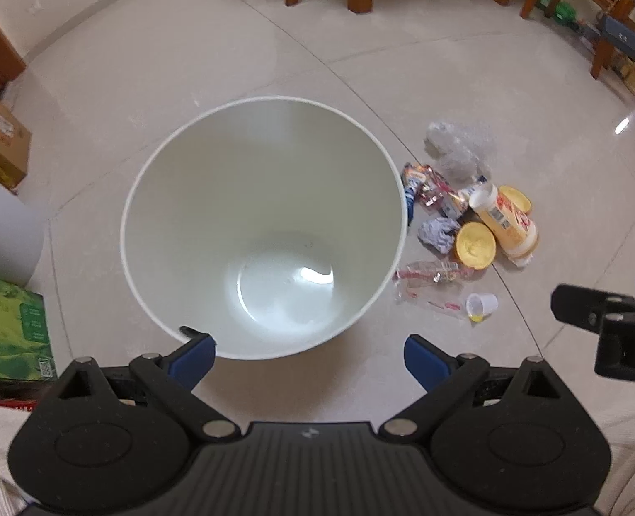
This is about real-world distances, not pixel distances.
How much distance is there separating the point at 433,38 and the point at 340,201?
0.75 metres

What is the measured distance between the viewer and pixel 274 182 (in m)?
0.37

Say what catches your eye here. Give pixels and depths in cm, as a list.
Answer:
- empty white bin (264, 106): 27.6 cm

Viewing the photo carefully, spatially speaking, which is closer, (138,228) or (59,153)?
(138,228)

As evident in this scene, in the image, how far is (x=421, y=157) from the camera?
0.56m

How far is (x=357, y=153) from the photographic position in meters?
0.28

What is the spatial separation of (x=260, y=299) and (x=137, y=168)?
0.40 metres

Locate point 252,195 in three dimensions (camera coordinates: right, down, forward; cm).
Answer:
(-8.2, -8.0, 38.5)

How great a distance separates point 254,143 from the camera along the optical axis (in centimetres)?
31.4

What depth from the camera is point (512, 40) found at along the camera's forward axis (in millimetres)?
739

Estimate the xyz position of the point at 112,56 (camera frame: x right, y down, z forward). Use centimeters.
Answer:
(-69.0, -69.1, 70.5)

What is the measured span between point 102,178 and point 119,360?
398mm

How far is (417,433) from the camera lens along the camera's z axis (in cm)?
5.7

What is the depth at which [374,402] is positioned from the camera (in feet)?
1.39

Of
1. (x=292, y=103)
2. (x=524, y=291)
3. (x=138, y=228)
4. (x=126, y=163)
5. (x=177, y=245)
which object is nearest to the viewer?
(x=138, y=228)

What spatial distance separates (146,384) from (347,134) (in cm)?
26.0

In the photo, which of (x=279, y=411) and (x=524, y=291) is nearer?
(x=279, y=411)

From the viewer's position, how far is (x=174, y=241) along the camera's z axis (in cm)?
30.5
